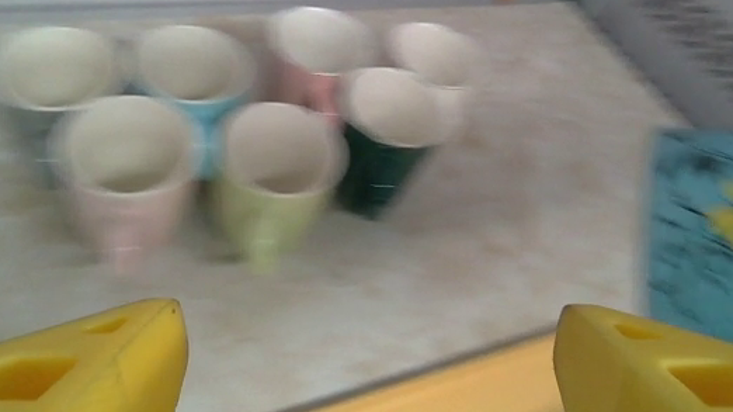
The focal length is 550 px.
When the wrist drifts right in the image from above the light blue mug at (197, 69), is it going toward or away from the pink mug at (318, 44)? -> toward
To push the light blue mug at (197, 69) toward the dark green mug at (391, 111), should I put my hand on the right or left side of the light blue mug at (197, 69), as seen from the camera? -> left
